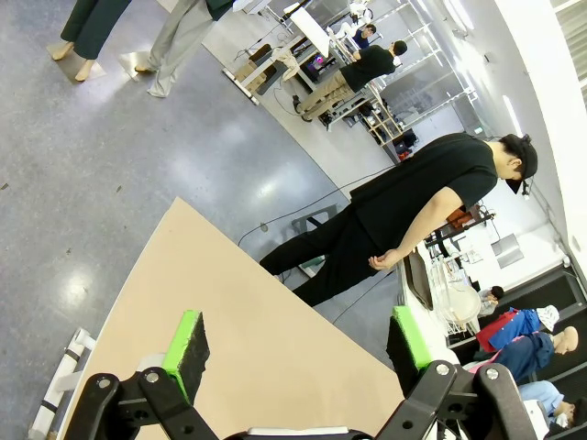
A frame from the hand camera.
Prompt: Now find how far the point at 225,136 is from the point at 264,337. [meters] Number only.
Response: 2.03

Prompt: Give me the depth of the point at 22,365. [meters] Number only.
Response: 0.80

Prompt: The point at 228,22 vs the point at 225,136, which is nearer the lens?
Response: point at 225,136

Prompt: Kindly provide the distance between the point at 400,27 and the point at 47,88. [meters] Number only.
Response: 5.16

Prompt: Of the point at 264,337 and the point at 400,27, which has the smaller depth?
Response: point at 264,337

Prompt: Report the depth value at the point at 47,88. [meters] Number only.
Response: 1.29

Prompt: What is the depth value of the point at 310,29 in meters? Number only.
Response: 2.66

